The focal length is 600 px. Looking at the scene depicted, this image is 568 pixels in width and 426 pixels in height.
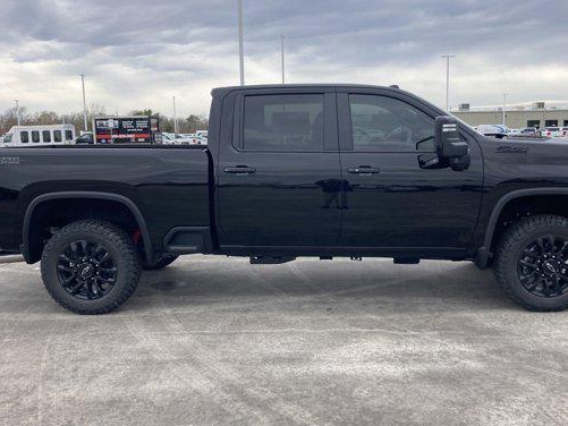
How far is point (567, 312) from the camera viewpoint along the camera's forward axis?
520 cm

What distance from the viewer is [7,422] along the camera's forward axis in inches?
134

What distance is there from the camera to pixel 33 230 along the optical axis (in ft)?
17.9

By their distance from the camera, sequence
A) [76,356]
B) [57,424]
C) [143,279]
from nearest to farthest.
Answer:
[57,424], [76,356], [143,279]

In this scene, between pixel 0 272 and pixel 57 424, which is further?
pixel 0 272

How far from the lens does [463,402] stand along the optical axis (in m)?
3.48

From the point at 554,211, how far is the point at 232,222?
2.90 m

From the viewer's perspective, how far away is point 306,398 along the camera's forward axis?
3.59m

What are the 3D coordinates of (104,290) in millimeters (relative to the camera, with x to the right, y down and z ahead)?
(-1613, 701, 5416)

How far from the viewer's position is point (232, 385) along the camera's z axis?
3.80 meters

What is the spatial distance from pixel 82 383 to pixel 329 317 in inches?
84.5

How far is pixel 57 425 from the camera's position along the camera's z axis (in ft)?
10.9

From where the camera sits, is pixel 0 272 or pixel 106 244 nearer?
pixel 106 244

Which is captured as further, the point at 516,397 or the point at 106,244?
the point at 106,244

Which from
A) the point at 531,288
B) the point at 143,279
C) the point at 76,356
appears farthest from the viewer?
the point at 143,279

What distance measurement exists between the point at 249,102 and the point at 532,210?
8.93 ft

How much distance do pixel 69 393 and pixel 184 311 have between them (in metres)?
1.82

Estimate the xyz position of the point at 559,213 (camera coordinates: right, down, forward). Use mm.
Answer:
(2491, 4, 5334)

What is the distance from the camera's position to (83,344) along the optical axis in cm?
464

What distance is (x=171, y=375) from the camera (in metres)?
3.99

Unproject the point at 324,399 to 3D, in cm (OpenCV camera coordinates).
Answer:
(25, 113, 357)

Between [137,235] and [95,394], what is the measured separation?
2256mm

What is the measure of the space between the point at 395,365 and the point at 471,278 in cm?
282
